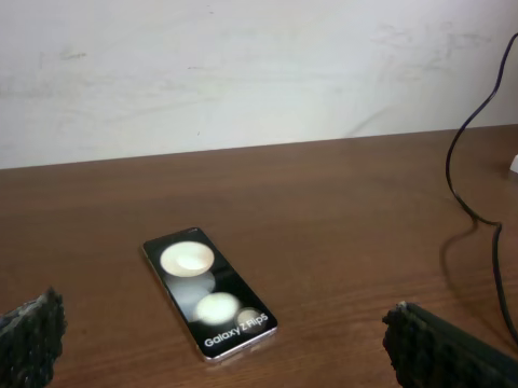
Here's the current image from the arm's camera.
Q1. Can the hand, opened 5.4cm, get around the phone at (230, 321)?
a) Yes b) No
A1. b

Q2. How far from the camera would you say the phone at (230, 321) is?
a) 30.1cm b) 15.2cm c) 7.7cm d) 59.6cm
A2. a

